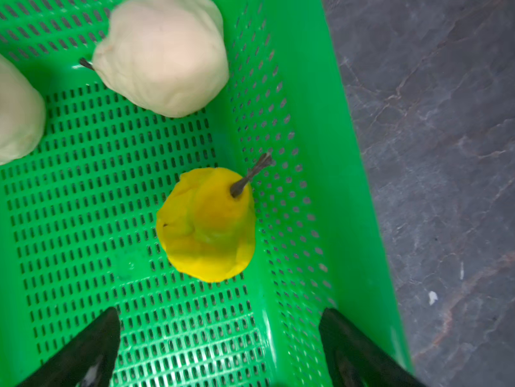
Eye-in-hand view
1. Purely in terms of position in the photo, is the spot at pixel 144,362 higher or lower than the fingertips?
lower
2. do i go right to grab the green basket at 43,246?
no
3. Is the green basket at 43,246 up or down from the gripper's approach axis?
down
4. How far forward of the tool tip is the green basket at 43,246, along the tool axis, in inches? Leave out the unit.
3
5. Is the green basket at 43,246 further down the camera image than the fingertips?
no
